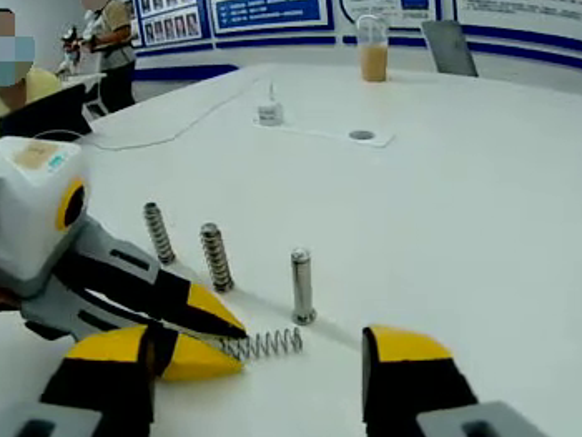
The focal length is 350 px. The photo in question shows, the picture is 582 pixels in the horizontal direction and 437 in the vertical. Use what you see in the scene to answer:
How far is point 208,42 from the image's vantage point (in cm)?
281.7

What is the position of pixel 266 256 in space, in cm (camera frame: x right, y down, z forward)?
(-2.0, 3.3, 30.2)

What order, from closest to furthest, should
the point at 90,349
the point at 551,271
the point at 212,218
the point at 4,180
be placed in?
the point at 90,349
the point at 4,180
the point at 551,271
the point at 212,218

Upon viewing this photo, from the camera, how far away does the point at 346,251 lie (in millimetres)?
298

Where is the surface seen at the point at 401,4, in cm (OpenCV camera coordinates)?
(71.4, -127.7, 177.5)

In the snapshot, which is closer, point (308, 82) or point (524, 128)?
point (524, 128)

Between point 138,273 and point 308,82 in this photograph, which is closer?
point 138,273

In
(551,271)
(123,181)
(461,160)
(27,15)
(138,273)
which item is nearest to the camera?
(138,273)

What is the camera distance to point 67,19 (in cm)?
344.4

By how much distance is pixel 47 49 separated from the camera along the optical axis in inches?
133.83

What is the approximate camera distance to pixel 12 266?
120 mm

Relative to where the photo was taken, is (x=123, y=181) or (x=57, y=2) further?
(x=57, y=2)

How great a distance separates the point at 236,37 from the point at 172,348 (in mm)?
2935

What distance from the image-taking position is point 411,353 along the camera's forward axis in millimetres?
84

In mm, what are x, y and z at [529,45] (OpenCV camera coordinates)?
(1395, -902, 1469)

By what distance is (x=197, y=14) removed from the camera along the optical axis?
8.833 feet

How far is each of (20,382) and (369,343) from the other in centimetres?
24.5

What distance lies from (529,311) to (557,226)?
13.0 cm

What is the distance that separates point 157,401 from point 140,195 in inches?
11.49

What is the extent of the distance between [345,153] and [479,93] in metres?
0.49

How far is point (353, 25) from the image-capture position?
2037mm

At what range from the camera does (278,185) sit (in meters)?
0.41

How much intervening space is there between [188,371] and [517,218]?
32.2 centimetres
